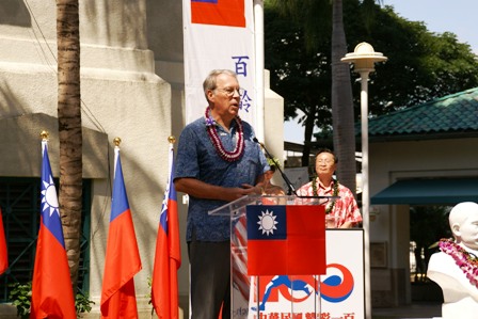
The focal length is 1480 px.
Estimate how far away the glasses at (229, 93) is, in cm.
798.0
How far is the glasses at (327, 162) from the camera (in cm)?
1200.0
